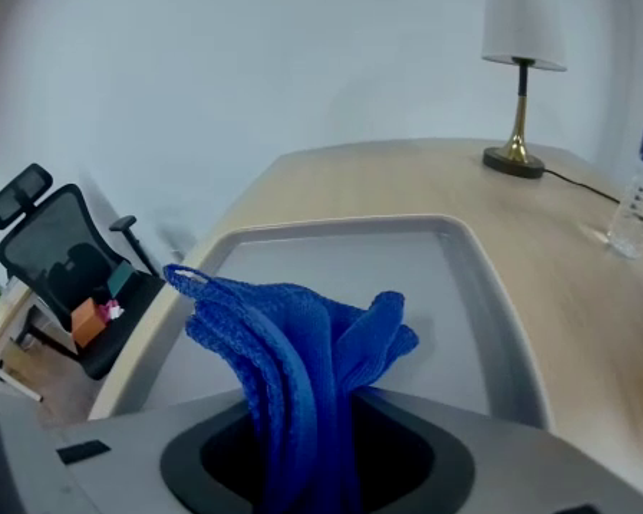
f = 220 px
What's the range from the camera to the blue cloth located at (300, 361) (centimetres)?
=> About 7.7 centimetres
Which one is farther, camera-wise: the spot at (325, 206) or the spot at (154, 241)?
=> The spot at (154, 241)
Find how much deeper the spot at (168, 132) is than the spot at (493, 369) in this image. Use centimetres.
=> About 56.6 centimetres
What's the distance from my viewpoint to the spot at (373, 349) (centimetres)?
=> About 9.3 centimetres
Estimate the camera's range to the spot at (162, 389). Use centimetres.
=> About 12.5 centimetres
